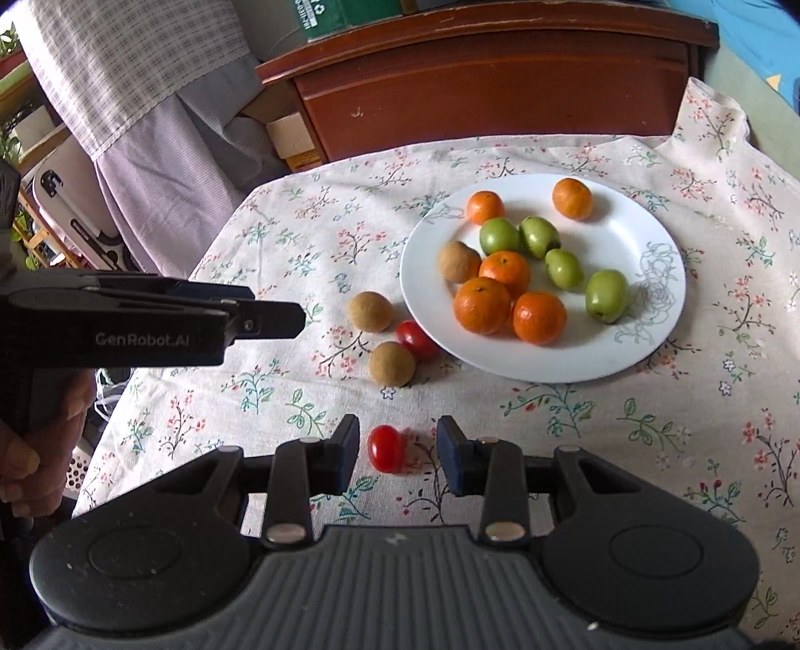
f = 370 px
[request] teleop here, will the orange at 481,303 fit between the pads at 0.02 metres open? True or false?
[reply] False
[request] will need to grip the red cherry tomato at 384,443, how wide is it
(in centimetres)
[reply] 1.9 centimetres
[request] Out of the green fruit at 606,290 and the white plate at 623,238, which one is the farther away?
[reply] The white plate
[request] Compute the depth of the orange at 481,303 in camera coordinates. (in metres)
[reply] 0.200 metres
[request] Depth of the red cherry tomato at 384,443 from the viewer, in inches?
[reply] 7.2 inches
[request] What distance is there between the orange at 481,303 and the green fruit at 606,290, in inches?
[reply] 3.0 inches
